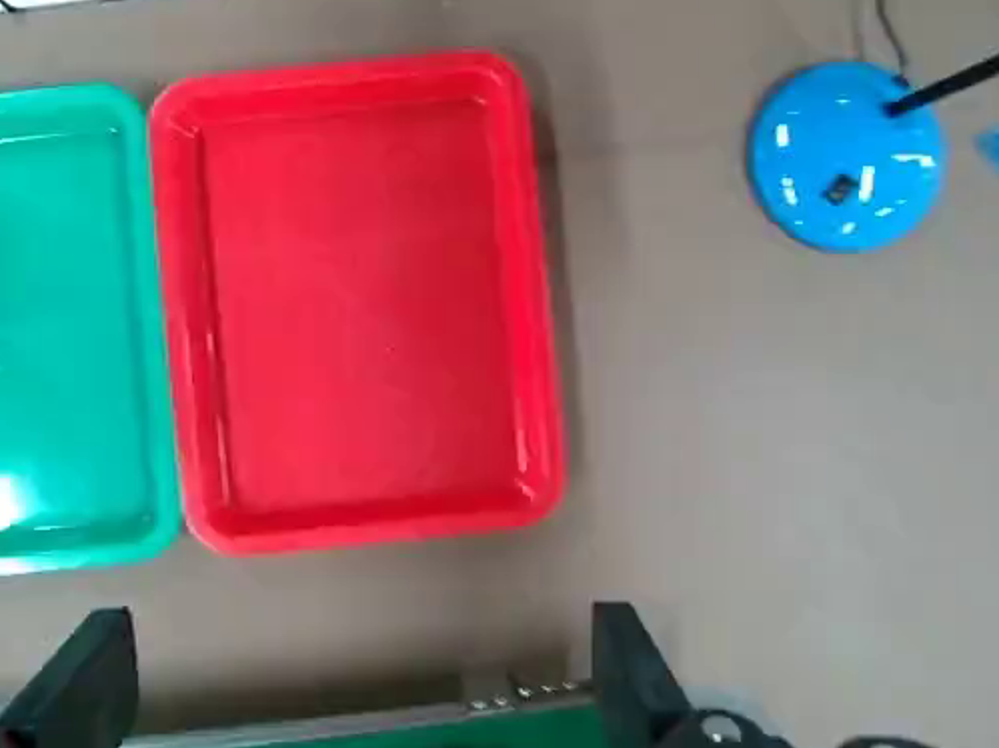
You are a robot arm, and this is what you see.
shift to point the gripper at the red tray located at [353, 293]	0.036 meters left and 0.039 meters up
fingers to the red tray located at [353, 293] forward along the tool axis	0.412 meters
